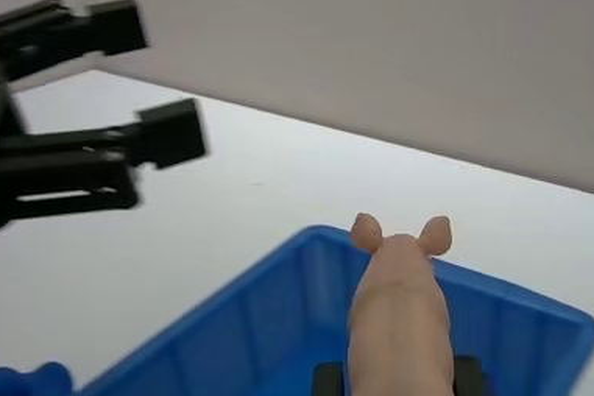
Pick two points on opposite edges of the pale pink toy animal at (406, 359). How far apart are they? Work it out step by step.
True size ≈ 2.7 cm
Opposite edges: (348, 359), (452, 359)
Size in the image = 452 − 348 = 104 px
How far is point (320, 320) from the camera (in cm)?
38.7
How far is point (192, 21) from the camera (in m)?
0.71
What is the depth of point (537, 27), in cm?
49.8
